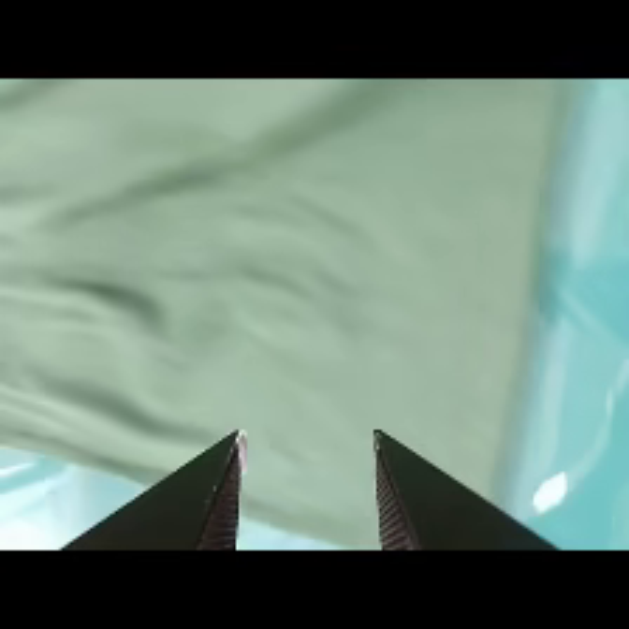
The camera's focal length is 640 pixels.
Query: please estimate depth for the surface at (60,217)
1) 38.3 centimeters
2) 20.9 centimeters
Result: 1
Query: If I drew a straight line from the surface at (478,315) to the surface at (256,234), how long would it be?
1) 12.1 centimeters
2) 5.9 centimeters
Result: 1
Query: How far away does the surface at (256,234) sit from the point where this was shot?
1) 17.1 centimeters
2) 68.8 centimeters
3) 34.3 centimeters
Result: 3
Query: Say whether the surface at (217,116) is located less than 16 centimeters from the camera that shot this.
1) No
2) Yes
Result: 1
